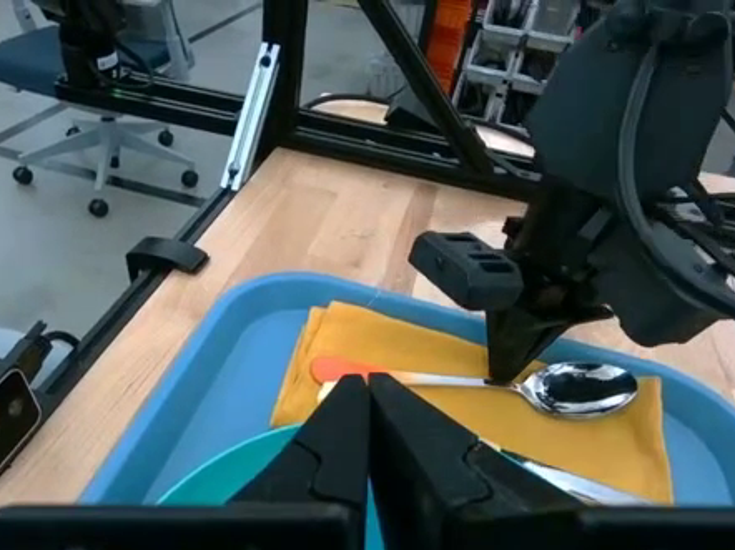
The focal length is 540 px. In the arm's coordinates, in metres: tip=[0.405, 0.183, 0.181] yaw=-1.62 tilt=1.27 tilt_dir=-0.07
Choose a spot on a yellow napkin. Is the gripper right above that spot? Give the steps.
Yellow napkin: pixel (609, 449)
Going straight down, the gripper lands: below the image
Error right in the image ~ 0.175 m
Error up in the image ~ 0.118 m
Image right, in the arm's axes = (cos(yaw), sin(yaw)) = (cos(-1.62), sin(-1.62)) = (-0.049, -0.999)
Image up, in the arm's axes = (-sin(yaw), cos(yaw)) = (0.999, -0.049)
Move = error right * image right + error up * image up = 0.175 * (-0.049, -0.999) + 0.118 * (0.999, -0.049) = (0.109, -0.181) m
Goal = tip + move = (0.405, 0.183) + (0.109, -0.181) = (0.514, 0.002) m
Length of the move = sqrt(0.109**2 + (-0.181)**2) = 0.211 m
Lined up (within 0.02 m)? 0.211 >= 0.02, so no
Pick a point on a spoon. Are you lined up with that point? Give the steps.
Spoon: pixel (579, 389)
Going straight down, the gripper lands: below the image
Error right in the image ~ 0.169 m
Error up in the image ~ 0.154 m
Image right, in the arm's axes = (cos(yaw), sin(yaw)) = (cos(-1.62), sin(-1.62)) = (-0.049, -0.999)
Image up, in the arm's axes = (-sin(yaw), cos(yaw)) = (0.999, -0.049)
Move = error right * image right + error up * image up = 0.169 * (-0.049, -0.999) + 0.154 * (0.999, -0.049) = (0.146, -0.176) m
Goal = tip + move = (0.405, 0.183) + (0.146, -0.176) = (0.551, 0.007) m
Length of the move = sqrt(0.146**2 + (-0.176)**2) = 0.229 m
Lined up (within 0.02 m)? 0.229 >= 0.02, so no
